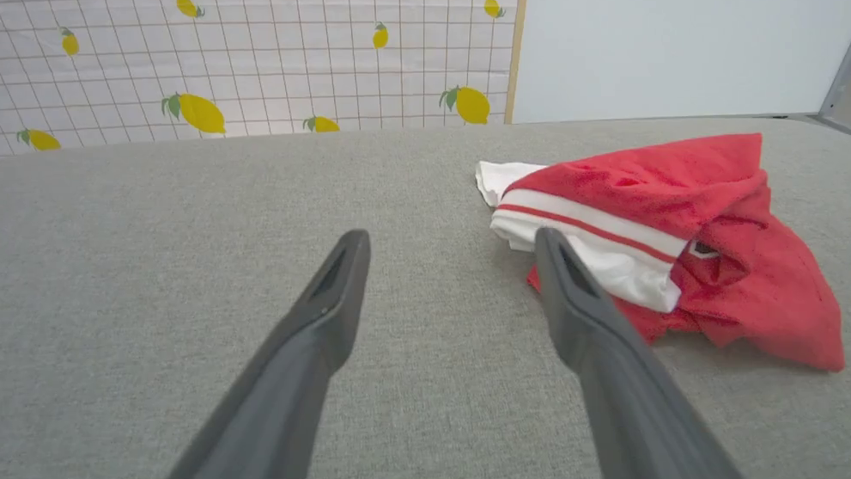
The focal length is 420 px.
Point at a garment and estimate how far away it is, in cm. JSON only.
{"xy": [705, 267], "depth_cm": 21.0}
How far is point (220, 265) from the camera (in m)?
0.251
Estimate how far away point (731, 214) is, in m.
0.193
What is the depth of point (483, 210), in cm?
30.5
